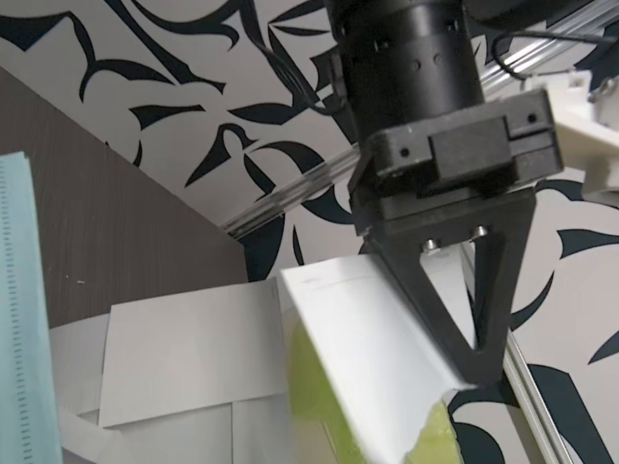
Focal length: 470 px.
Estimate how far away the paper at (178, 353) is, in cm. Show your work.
Actual size ≈ 12.5 cm
Edges: (103, 367), (280, 336)
Apparent size = √((280 - 103)² + (367 - 336)²) = 180 px
Distance from the camera = focal length × actual size / apparent size = 470 × 12.5 / 180 = 32.6 cm
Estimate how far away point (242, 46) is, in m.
0.70
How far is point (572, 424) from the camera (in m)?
0.61
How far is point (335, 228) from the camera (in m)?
0.89
